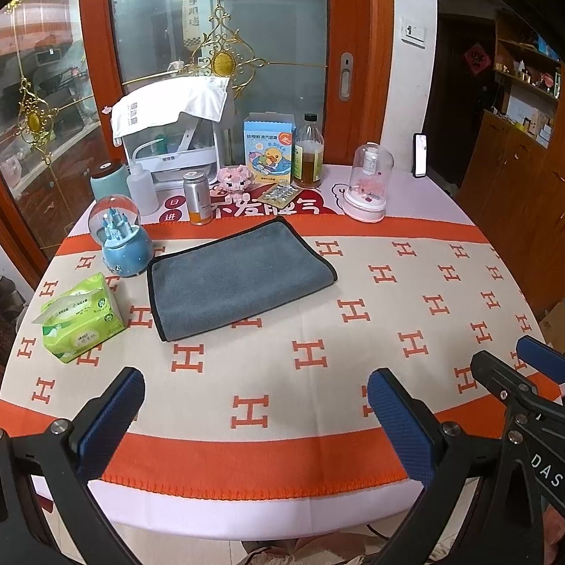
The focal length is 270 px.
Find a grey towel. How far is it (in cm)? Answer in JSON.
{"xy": [240, 278], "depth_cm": 44.9}
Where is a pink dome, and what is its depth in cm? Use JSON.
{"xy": [370, 183], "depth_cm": 51.2}
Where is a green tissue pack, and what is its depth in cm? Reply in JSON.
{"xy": [81, 317], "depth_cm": 34.8}
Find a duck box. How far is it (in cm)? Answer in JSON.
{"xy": [269, 150], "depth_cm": 61.1}
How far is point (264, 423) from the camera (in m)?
0.312
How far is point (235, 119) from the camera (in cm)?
69.4
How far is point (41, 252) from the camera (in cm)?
103.5
